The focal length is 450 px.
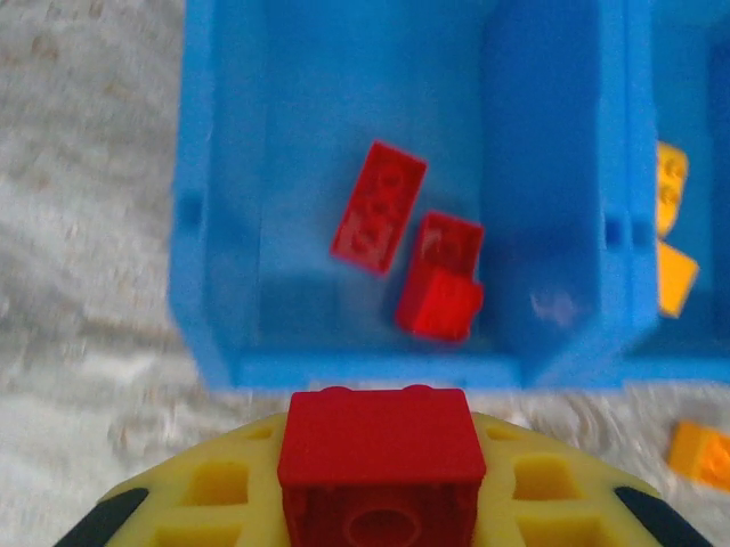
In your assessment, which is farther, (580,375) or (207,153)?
(580,375)

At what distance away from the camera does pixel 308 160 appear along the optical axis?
0.252 m

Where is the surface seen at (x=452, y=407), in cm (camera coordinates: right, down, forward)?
(1.2, 1.9, 6.5)

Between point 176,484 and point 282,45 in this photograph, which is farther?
point 282,45

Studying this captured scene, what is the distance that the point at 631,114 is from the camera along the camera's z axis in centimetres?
15.8

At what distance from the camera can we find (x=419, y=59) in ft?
0.861

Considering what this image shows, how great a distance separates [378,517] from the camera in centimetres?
6.3

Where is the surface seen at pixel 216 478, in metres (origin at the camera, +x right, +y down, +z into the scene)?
(-0.023, 0.030, 0.066)

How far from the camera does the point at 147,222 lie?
242 mm

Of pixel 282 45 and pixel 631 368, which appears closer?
pixel 631 368

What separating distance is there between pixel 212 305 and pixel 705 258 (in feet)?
0.964

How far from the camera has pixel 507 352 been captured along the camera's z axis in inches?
8.74

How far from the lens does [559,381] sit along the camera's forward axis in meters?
0.202

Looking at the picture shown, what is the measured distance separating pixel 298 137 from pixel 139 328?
0.136 metres

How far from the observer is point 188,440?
239mm

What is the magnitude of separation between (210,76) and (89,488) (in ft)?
0.717

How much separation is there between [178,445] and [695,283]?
1.049 feet

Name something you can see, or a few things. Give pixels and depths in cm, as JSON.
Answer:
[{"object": "red brick", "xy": [382, 439], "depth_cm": 6.0}, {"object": "blue bin", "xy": [376, 370], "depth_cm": 19.8}]
